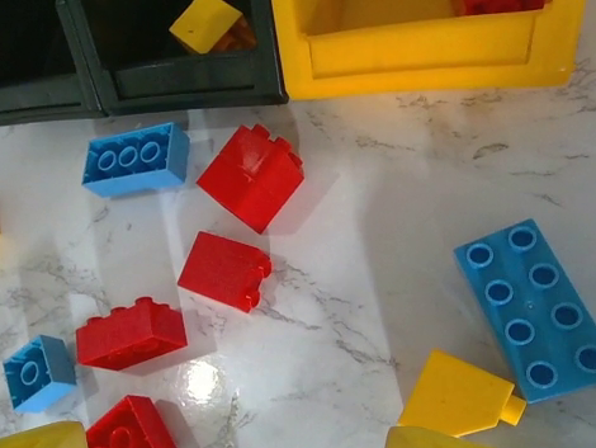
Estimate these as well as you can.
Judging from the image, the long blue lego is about 0.06 m long.
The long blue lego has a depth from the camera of 0.18 m.
